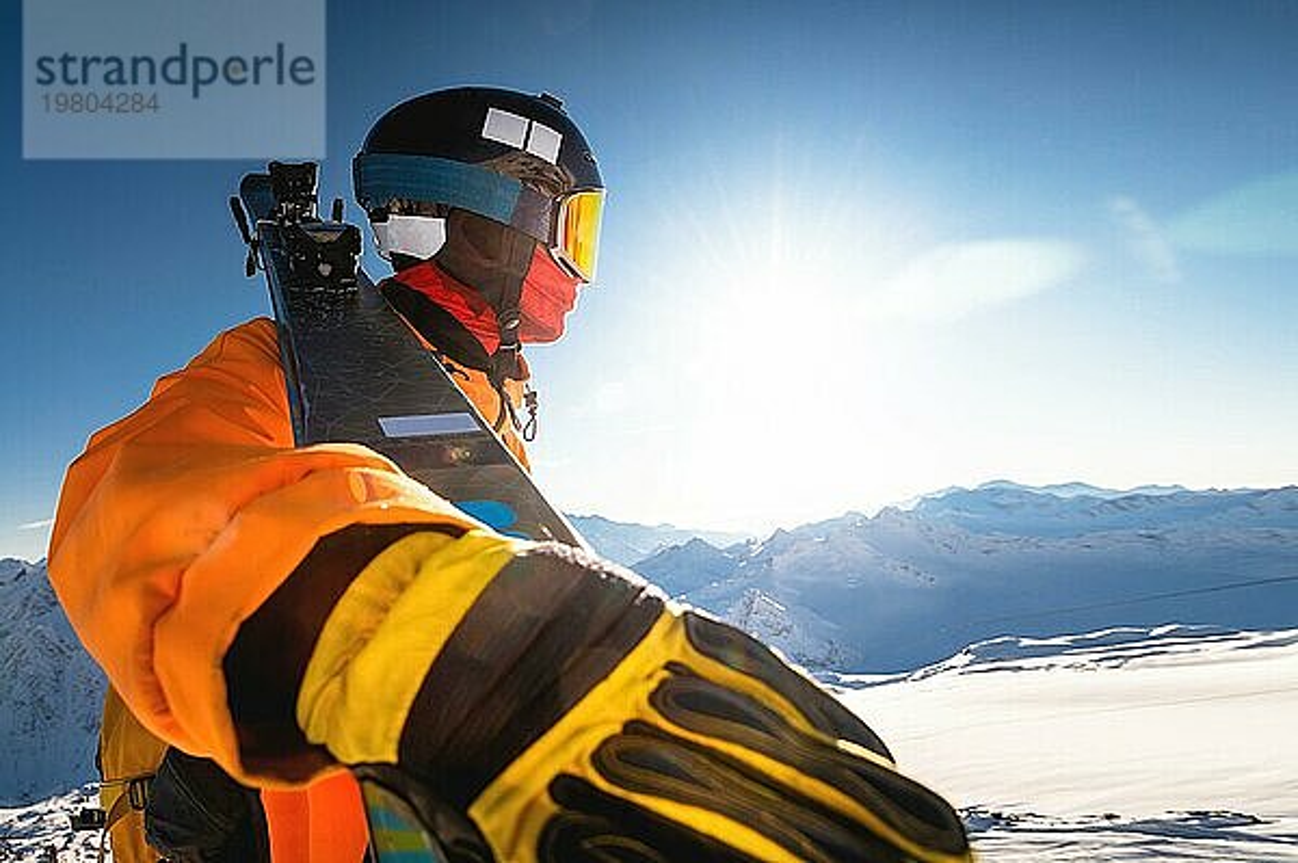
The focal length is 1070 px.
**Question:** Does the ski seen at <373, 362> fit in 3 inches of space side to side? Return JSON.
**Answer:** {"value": false}

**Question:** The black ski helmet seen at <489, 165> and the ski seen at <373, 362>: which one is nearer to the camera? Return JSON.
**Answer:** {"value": "ski"}

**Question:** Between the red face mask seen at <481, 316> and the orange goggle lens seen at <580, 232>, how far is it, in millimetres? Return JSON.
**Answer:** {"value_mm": 262}

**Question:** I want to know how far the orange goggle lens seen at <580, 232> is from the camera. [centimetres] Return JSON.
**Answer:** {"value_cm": 147.2}

